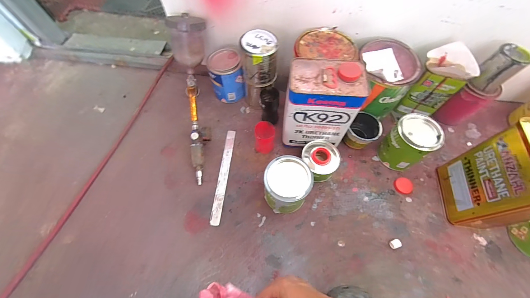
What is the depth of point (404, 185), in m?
0.625
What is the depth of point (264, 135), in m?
0.617
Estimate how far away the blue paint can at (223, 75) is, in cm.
72.8
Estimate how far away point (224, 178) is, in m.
0.647
